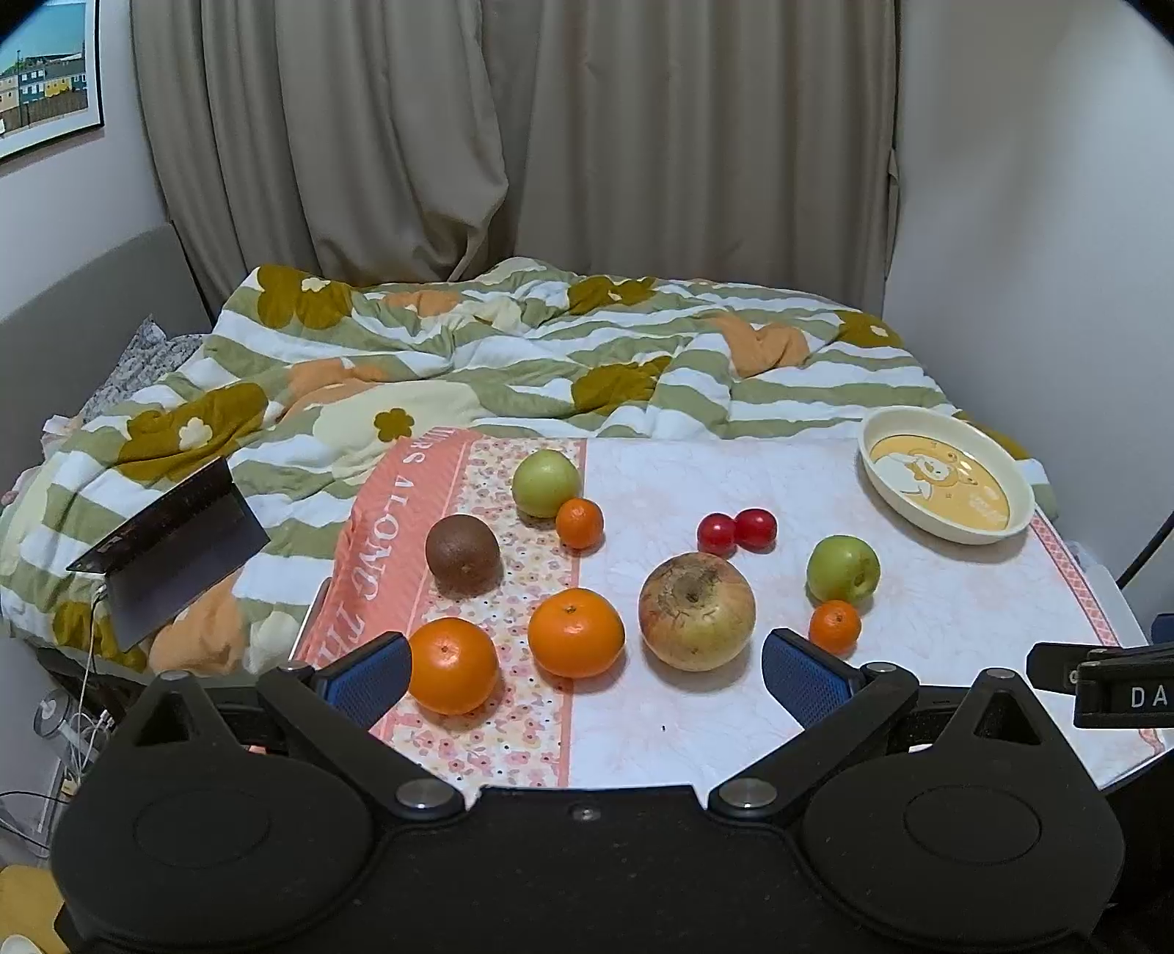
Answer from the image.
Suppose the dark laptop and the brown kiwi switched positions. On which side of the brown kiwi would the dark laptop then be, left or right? right
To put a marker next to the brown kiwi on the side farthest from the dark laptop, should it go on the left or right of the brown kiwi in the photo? right
